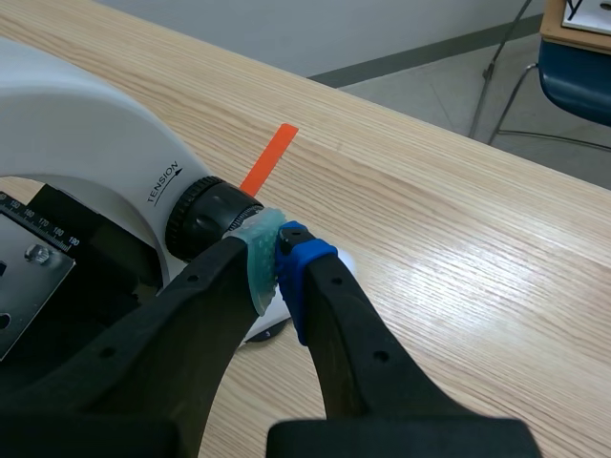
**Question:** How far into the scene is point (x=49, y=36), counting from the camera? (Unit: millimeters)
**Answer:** approximately 496 millimeters

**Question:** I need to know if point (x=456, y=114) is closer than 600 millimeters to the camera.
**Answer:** no

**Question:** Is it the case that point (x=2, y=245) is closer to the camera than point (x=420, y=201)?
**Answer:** yes

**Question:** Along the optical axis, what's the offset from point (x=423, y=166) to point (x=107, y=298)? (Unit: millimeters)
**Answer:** approximately -202 millimeters

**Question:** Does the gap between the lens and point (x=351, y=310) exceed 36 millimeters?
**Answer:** yes

